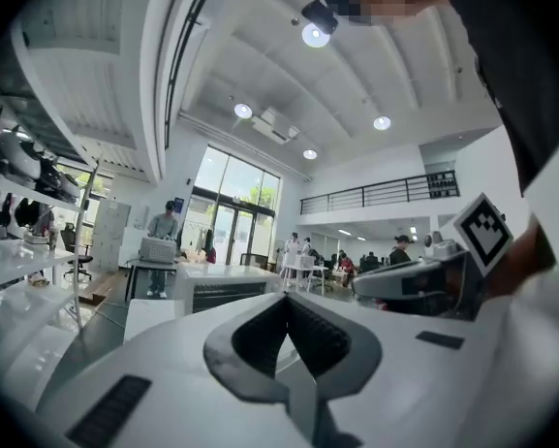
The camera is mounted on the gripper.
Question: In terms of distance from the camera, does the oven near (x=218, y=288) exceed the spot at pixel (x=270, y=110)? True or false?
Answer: False.

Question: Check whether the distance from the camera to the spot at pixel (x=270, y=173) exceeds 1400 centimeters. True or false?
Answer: False.

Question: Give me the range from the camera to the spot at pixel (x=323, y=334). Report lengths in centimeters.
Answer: Roughly 6.4 centimeters.

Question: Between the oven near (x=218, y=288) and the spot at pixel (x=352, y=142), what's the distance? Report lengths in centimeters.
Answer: Best guess: 714.7 centimeters.

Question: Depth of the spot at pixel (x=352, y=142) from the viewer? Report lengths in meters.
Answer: I'd estimate 5.490 meters.

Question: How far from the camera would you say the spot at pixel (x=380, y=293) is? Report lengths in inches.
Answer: Maybe 5.1 inches.

